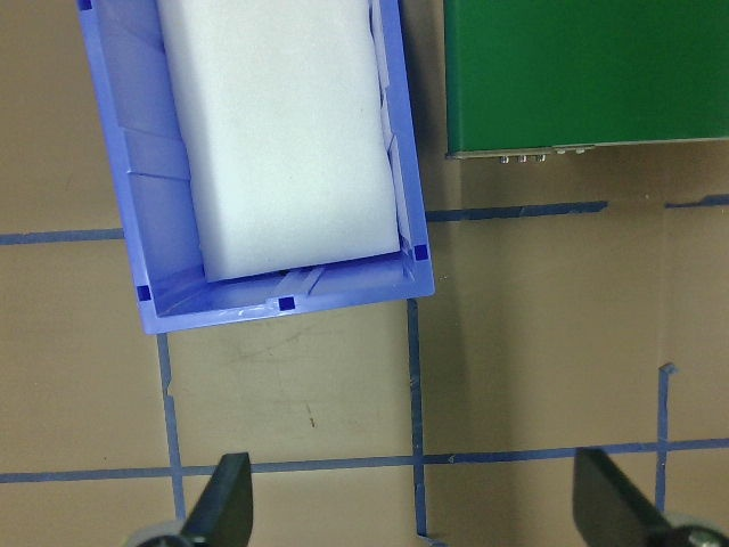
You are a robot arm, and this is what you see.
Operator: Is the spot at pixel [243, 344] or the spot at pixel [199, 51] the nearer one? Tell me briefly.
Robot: The spot at pixel [199, 51] is the nearer one.
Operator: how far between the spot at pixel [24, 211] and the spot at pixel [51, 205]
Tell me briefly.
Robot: Best guess: 2.8 centimetres.
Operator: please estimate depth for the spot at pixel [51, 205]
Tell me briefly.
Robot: I'd say 49.7 centimetres.
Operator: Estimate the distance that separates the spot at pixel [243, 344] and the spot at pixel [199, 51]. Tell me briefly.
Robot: Just about 26.5 centimetres.
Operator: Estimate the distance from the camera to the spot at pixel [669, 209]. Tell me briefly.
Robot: Roughly 48.5 centimetres from the viewpoint.
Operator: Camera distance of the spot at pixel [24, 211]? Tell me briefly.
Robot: 49.8 centimetres or so.
